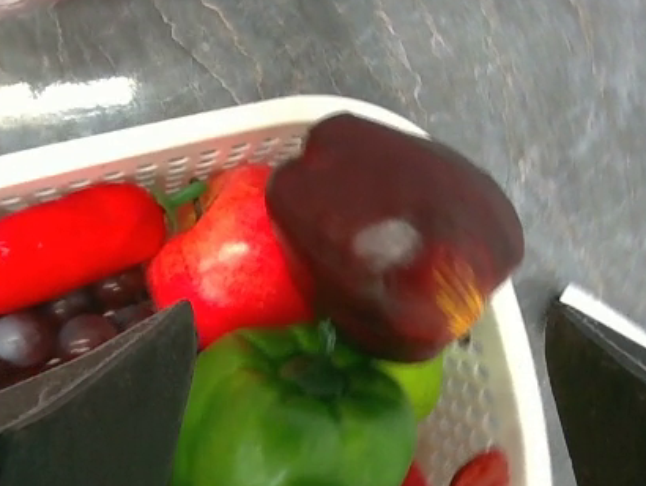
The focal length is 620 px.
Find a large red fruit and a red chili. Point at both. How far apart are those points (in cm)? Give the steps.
Large red fruit: at (224, 265), depth ≈ 22.3 cm
Red chili: at (3, 265), depth ≈ 19.6 cm
Gap in the image plane ≈ 6.4 cm
Depth gap = 22.3 - 19.6 = 2.7 cm
Distance = sqrt(gap in the image plane^2 + depth gap^2) = sqrt(6.4^2 + 2.7^2) = 6.9 cm
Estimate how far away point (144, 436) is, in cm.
11.7
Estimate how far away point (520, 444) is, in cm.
25.8
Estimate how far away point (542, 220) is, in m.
0.356
